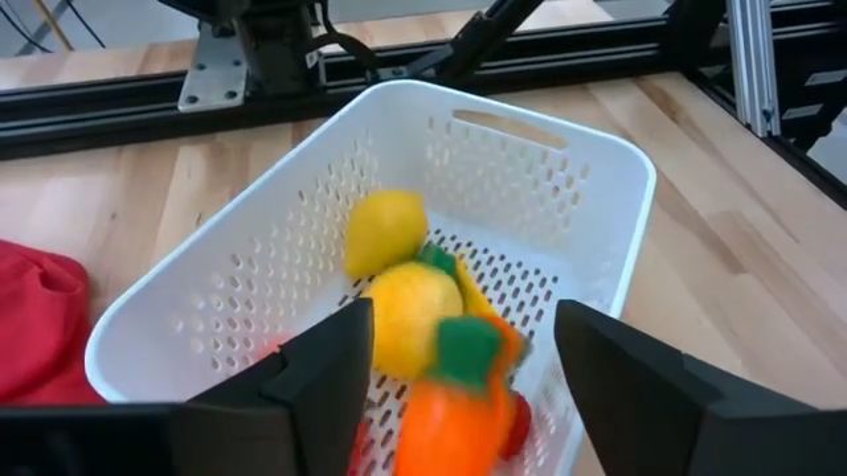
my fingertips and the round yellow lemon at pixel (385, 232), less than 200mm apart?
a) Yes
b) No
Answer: a) Yes
